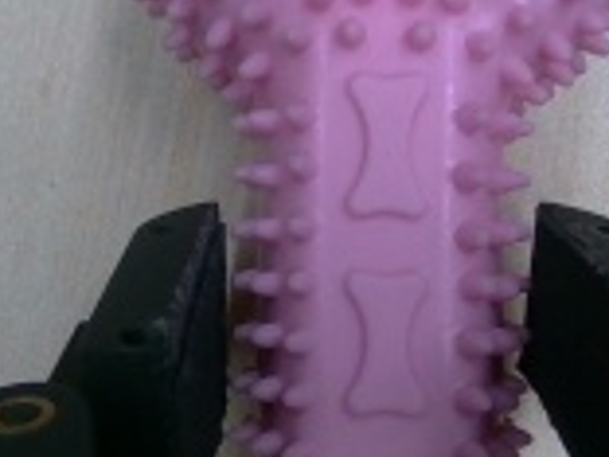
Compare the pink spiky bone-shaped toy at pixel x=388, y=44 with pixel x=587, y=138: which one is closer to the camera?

Should be the pink spiky bone-shaped toy at pixel x=388, y=44.

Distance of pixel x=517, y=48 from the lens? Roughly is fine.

About 8 centimetres from the camera.

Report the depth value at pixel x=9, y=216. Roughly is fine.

The camera is 12 centimetres from pixel x=9, y=216.

